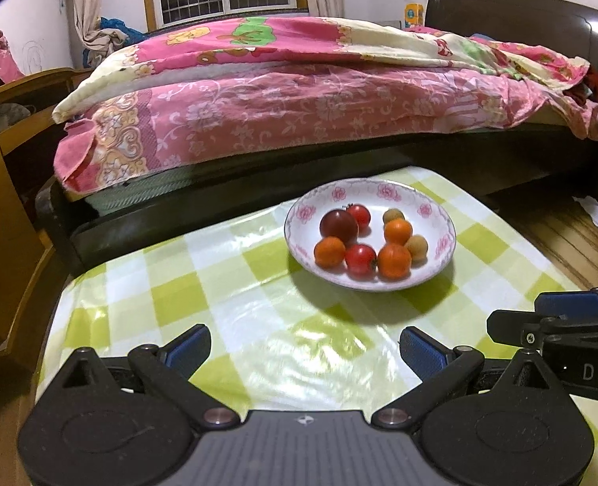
1. I'm checking: the spot at pixel <143, 33> further than 740 millimeters from the camera?
yes
2. I'm checking: the spot at pixel <278, 370> further than 100 millimeters from the camera?
yes
3. I'm checking: the spot at pixel <441, 126> further than 700 millimeters from the camera?
no
4. I'm checking: the spot at pixel <380, 193> further than 770 millimeters from the camera?
no
5. I'm checking: the spot at pixel <233, 56> further than 200 millimeters from the camera?
yes
6. I'm checking: the spot at pixel <406, 368> further than 90 millimeters from the camera?
yes
7. Estimate how far from the lens the spot at pixel <102, 61> is. Reply in plain English.
In camera coordinates, the spot at pixel <102, 61> has a depth of 1602 millimeters.
